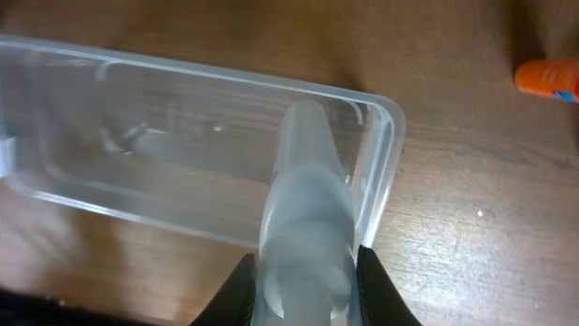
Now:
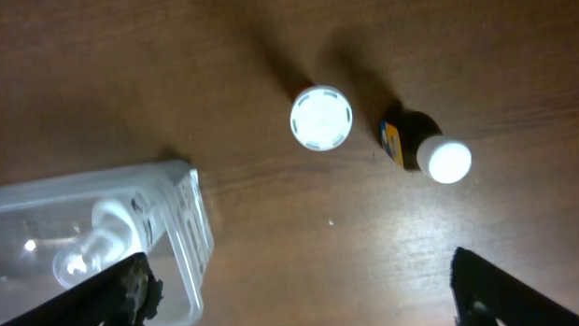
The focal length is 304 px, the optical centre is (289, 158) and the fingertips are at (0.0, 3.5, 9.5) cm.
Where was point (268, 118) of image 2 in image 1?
[475, 82]
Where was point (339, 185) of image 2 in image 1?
[511, 178]
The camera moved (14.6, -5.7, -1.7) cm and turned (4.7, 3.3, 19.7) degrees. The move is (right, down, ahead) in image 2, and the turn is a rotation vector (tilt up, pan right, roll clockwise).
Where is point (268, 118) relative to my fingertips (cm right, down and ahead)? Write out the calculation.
Same point in image 1: (475, 82)
Lens distortion: small
Corrected for the turn = (475, 82) rotated by (-4.7, -3.3, -19.7) degrees = (418, 58)
Shift in x = 418 - 268 = 150 px
Pixels from centre = 418 - 289 = 129 px
Depth = (focal length · move right - pixels from centre · move ahead) / shift = (304 · 14.6 - 129 · (-1.7)) / 150 = (4438.4 - (-219.3)) / 150 = 4657.7 / 150 = 31.1 cm
Right of the camera = (x - centre x) · depth / focal length = (268 - 289) · 31.1 / 304 = -2.1 cm
Down from the camera = (y - centre y) · depth / focal length = (118 - 158) · 31.1 / 304 = -4.1 cm
From the fingertips = (right, down, depth) - fingertips = (-2.1, -4.1, 31.1) - (0.0, 3.5, 9.5) = (-2.1, -7.6, 21.6) cm
Between the fingers? no
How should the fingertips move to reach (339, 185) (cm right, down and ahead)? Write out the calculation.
Same point in image 1: (511, 178)
Lens distortion: small
Corrected for the turn = (511, 178) rotated by (-4.7, -3.3, -19.7) degrees = (483, 131)
Shift in x = 483 - 339 = 144 px
Pixels from centre = 483 - 289 = 194 px
Depth = (focal length · move right - pixels from centre · move ahead) / shift = (304 · 14.6 - 194 · (-1.7)) / 144 = (4438.4 - (-329.8)) / 144 = 4768.2 / 144 = 33.1 cm
Right of the camera = (x - centre x) · depth / focal length = (339 - 289) · 33.1 / 304 = 5.4 cm
Down from the camera = (y - centre y) · depth / focal length = (185 - 158) · 33.1 / 304 = 2.9 cm
From the fingertips = (right, down, depth) - fingertips = (5.4, 2.9, 33.1) - (0.0, 3.5, 9.5) = (5.4, -0.6, 23.6) cm
Between the fingers? no
